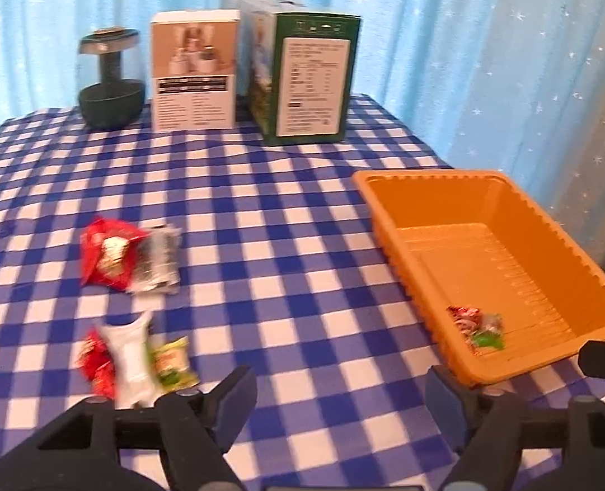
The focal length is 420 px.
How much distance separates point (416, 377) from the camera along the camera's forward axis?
32.3 centimetres

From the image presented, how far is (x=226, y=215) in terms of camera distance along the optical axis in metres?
0.473

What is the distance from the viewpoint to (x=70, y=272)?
38.2 centimetres

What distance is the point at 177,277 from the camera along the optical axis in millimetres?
369

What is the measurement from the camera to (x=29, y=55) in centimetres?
81.9

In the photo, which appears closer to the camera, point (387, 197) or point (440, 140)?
point (387, 197)

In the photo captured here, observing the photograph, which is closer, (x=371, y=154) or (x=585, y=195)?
(x=371, y=154)

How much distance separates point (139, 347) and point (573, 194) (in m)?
1.261

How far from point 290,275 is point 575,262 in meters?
0.300

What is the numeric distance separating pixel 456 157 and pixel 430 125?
0.115 m

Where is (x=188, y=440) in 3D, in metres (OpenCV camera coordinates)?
(-0.023, 0.038, 0.074)

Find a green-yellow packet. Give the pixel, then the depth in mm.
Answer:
(174,366), 301 mm

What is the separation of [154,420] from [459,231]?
0.469 metres

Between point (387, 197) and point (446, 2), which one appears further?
point (446, 2)

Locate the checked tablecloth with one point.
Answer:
[270,230]

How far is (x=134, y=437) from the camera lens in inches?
3.27

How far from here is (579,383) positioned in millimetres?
316

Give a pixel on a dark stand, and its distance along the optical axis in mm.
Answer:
(111, 80), 620 mm

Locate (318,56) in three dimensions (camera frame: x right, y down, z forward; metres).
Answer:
(0.018, -0.267, 0.546)

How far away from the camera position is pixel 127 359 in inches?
11.34
